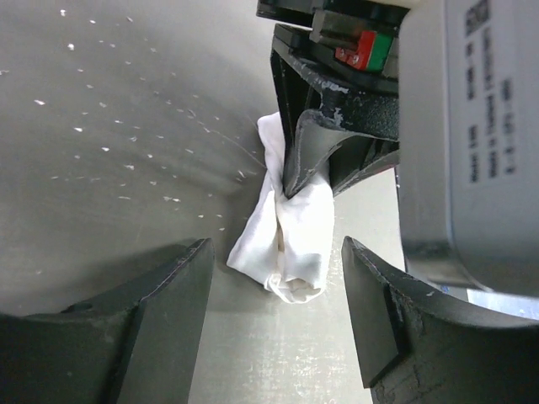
sideways alignment to the white cloth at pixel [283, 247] (cm; use signs: + is left): -0.4
the white cloth distance along gripper axis (cm): 0.8
